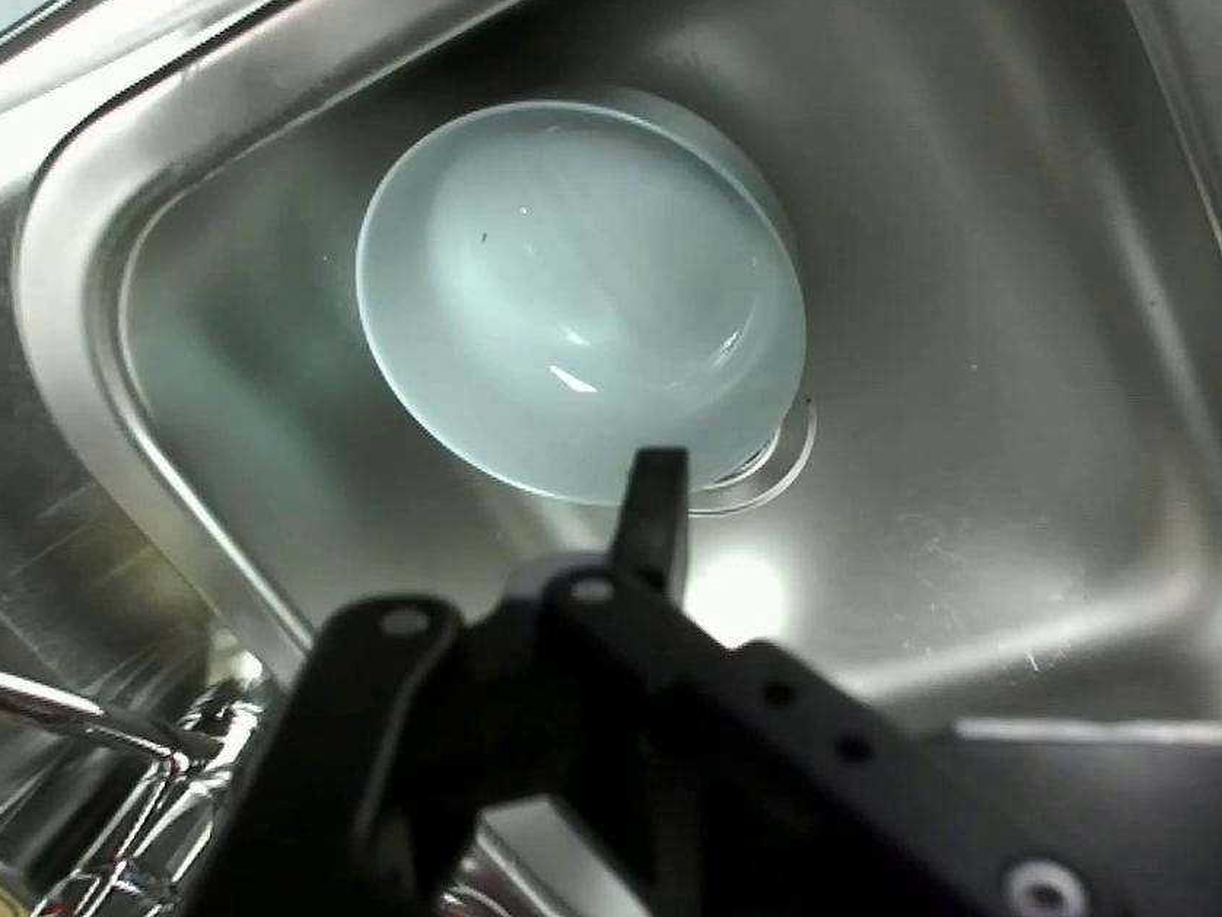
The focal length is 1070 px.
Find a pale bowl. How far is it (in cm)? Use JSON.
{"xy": [584, 305], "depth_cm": 47.7}
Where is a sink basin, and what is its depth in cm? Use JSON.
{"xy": [977, 290], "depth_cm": 45.9}
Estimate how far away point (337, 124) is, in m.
0.446
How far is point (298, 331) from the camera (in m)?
0.473
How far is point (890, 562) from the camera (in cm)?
53.6
